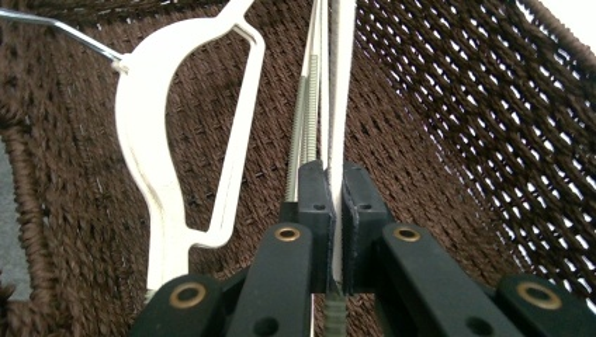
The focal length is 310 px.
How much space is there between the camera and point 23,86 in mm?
160

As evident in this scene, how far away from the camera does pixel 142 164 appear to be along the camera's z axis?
141mm

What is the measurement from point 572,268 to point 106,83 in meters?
0.346

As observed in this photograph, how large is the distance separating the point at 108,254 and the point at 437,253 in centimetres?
18.6

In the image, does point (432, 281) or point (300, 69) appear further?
point (300, 69)

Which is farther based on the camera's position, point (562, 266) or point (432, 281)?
point (562, 266)

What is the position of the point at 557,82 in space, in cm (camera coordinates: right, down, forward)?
(14.0, -4.7, 16.3)

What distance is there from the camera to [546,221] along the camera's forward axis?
0.196 m

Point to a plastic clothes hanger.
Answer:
(340,106)

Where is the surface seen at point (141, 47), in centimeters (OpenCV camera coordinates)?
(-8.1, -6.3, 15.6)

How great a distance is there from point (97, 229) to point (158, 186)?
0.229ft

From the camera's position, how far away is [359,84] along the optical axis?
0.889 ft

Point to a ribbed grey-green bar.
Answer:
(312, 111)

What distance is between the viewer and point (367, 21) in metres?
0.278

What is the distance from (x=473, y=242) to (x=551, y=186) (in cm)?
6.4

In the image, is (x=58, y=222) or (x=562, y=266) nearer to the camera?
(x=58, y=222)

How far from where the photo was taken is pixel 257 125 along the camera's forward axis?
9.34 inches

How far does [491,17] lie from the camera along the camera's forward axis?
18.2cm

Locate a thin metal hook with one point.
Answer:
[82, 37]

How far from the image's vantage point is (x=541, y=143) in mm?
182
